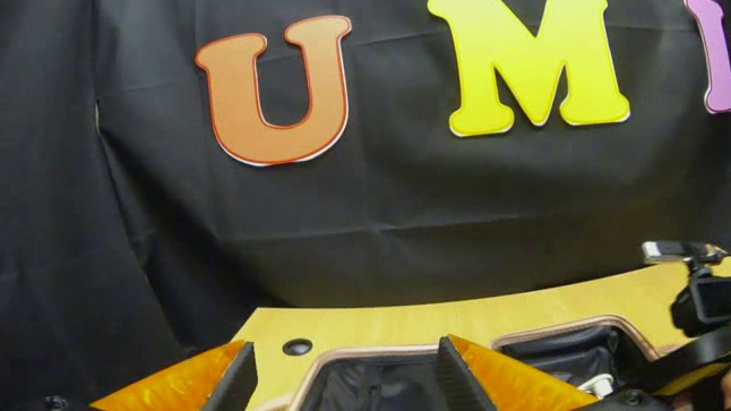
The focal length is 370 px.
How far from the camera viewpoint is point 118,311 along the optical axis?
606mm

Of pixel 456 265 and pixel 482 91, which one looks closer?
pixel 482 91

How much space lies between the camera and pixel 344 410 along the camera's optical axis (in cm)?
37.0

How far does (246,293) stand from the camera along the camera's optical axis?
716 mm

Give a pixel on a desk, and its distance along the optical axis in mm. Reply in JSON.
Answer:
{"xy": [400, 325], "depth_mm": 613}

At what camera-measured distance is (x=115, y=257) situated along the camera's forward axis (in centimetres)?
62.6

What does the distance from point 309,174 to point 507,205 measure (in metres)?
0.342

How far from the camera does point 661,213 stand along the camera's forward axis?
1.755 ft

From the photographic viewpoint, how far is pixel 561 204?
560 millimetres

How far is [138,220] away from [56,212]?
0.636 ft

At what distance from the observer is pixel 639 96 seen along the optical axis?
474mm

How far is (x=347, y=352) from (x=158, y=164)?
520mm

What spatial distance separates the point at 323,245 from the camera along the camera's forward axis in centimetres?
64.9

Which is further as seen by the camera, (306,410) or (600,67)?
(600,67)

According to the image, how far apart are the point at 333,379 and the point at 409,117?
45.2 centimetres

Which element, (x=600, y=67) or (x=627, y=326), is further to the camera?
(x=600, y=67)

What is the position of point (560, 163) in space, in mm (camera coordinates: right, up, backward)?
(325, 76, -537)

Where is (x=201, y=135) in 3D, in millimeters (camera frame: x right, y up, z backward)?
(-307, 148, -620)
